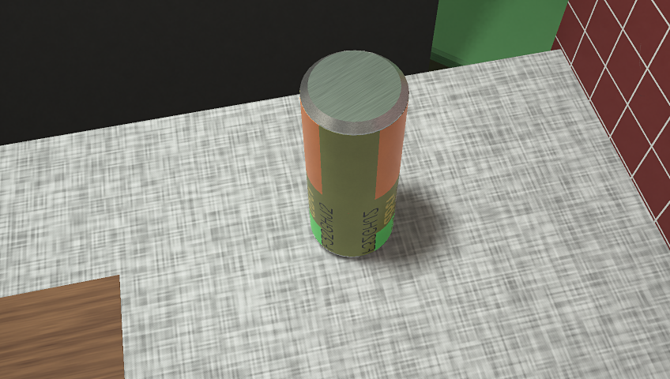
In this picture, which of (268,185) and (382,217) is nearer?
(382,217)

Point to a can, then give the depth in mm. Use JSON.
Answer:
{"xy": [353, 148], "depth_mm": 326}

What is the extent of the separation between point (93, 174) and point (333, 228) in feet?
0.585

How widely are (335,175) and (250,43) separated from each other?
546mm

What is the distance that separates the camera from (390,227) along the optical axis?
1.378 feet

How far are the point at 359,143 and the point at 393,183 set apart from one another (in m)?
0.058

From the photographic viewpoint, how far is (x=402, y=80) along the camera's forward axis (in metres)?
0.329

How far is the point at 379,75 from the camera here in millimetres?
330

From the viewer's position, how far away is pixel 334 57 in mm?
337

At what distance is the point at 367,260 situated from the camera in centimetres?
42.6

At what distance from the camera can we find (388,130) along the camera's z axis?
0.322 m

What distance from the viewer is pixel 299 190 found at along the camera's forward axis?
45.4cm

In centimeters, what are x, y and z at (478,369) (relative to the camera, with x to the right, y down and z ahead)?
(8.2, 10.2, 38.8)

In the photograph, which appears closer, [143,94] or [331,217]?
[331,217]

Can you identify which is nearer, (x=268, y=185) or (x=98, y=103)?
(x=268, y=185)

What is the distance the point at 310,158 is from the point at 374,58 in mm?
60

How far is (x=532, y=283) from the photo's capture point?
16.38 inches

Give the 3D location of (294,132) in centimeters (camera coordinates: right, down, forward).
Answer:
(-2.9, -4.0, 48.0)
